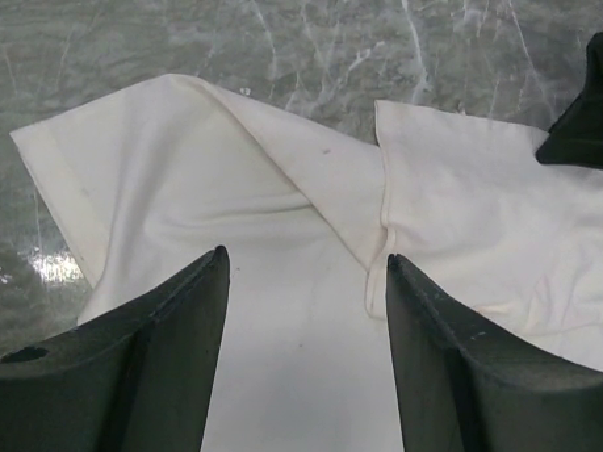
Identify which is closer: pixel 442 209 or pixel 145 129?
pixel 145 129

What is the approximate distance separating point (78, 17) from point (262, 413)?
288 millimetres

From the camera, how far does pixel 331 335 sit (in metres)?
0.352

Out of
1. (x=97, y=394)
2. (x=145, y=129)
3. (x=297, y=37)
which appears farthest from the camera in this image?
(x=297, y=37)

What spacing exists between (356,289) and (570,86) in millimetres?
281

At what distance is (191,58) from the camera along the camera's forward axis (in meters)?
0.360

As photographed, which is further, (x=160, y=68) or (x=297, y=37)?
(x=297, y=37)

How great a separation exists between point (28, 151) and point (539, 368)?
331 mm

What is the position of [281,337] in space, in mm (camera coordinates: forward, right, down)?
(344, -13, 73)

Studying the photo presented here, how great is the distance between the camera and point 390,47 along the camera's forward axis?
404 millimetres

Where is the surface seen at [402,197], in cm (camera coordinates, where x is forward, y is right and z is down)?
(38.1, 7.6, -2.1)

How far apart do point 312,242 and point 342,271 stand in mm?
29

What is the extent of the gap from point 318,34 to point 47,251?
243 mm

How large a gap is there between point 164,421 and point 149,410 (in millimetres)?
10

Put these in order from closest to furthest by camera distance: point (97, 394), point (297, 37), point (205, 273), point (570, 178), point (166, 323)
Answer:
point (97, 394) → point (166, 323) → point (205, 273) → point (297, 37) → point (570, 178)

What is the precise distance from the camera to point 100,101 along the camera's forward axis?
33.9cm

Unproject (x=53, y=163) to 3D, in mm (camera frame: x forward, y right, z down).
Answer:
(326, -155, -39)

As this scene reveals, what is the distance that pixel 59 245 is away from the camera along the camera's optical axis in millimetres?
320

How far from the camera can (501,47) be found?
43.4 centimetres

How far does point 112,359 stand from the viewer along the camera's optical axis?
75 millimetres

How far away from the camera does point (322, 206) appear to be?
0.363m

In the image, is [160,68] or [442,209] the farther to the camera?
[442,209]

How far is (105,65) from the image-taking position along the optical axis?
0.345 m
